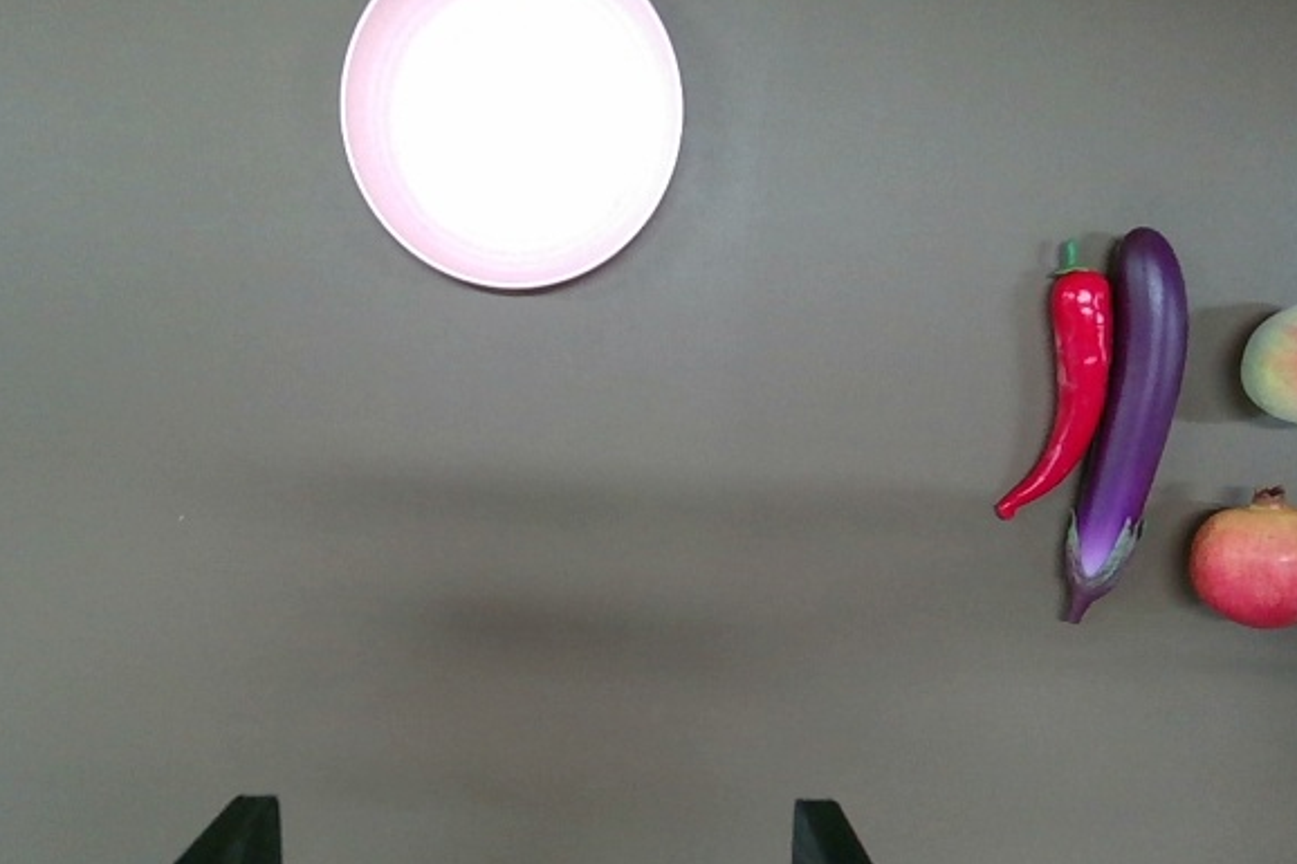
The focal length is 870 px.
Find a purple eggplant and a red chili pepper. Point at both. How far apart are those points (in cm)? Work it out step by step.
Purple eggplant: pixel (1150, 288), depth: about 50.9 cm
Red chili pepper: pixel (1078, 292), depth: about 51.9 cm
Difference in the image plane: about 3.7 cm
Depth difference = 51.9 - 50.9 = 1.0 cm
Straight-line distance = sqrt(difference in the image plane^2 + depth difference^2) = sqrt(3.7^2 + 1.0^2) = 3.8 cm
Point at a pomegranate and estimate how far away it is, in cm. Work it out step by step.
Pixel: (1248, 550)
Edge pixels: (1247, 506), (1247, 624)
Size in the image = 624 - 506 = 118 px
Actual size: about 7.4 cm
Distance = focal length * actual size / size in the image = 870 * 7.4 / 118 = 54.6 cm
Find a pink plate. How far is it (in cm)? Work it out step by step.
Pixel: (510, 102)
Edge pixels: (342, 114), (681, 114)
Size in the image = 681 - 342 = 339 px
Actual size: about 19.6 cm
Distance = focal length * actual size / size in the image = 870 * 19.6 / 339 = 50.3 cm
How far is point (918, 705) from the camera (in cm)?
59.7
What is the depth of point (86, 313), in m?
0.546
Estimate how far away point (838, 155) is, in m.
0.526
